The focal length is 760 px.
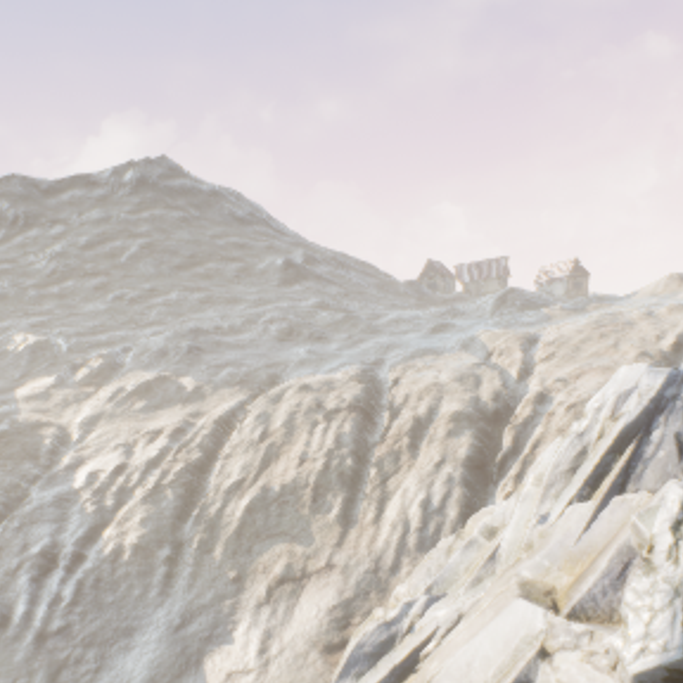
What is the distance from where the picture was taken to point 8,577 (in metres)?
34.6

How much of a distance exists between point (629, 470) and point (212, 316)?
59929 millimetres

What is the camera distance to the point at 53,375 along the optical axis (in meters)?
62.4

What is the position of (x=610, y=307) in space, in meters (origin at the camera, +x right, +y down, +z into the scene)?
(21.76, -2.35, 63.47)

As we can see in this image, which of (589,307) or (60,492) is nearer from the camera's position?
(60,492)

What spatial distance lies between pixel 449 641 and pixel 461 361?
29192 millimetres

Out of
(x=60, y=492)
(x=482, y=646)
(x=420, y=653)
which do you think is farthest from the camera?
(x=60, y=492)

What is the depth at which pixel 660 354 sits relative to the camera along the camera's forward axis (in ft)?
140

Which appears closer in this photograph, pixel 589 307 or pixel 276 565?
pixel 276 565

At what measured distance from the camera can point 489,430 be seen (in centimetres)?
4038

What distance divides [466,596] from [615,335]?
27.0m

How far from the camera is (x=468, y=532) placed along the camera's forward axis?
3171cm

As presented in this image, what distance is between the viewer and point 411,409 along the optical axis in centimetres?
4361

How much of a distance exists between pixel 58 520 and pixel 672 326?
3752 cm

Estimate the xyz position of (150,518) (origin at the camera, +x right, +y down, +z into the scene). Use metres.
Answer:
(-9.97, 9.33, 38.21)

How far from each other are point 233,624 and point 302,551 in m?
5.00

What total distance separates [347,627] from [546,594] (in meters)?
10.2

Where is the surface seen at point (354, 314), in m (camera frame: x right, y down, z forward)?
(1.14, -2.24, 76.85)

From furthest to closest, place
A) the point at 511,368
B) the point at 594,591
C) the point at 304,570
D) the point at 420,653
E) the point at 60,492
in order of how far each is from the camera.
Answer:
the point at 511,368 → the point at 60,492 → the point at 304,570 → the point at 420,653 → the point at 594,591

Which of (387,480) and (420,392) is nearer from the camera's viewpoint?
(387,480)

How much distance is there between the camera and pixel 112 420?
52.2 metres

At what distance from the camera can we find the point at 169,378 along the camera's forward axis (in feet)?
191

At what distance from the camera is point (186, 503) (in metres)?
39.9
